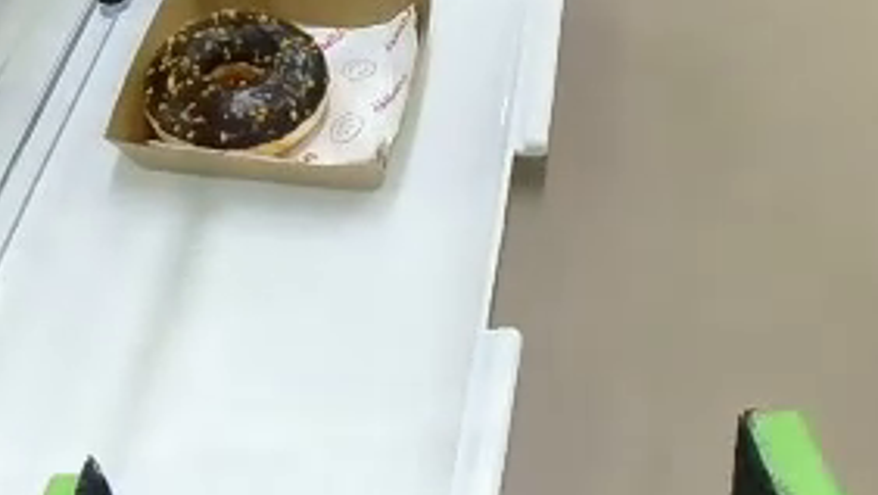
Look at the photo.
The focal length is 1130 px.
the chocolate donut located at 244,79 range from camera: 56.1 cm
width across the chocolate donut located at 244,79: 9.2 cm
